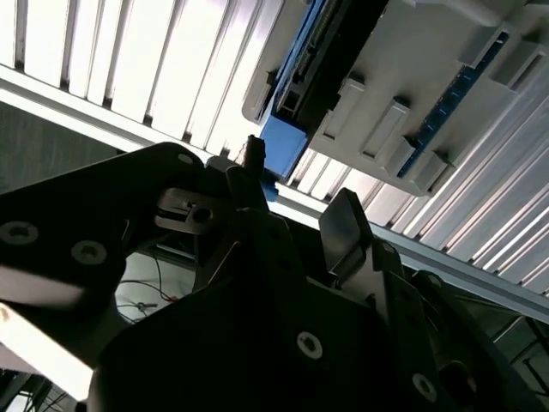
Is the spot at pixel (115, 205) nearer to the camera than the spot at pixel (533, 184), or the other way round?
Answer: The spot at pixel (115, 205)
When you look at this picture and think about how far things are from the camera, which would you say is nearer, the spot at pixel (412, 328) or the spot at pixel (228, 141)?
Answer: The spot at pixel (412, 328)
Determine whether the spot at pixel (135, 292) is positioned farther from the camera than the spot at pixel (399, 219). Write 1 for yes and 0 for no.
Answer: 1
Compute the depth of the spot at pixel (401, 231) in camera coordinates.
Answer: 38.5 centimeters
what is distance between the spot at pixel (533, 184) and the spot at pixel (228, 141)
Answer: 31.6 centimeters
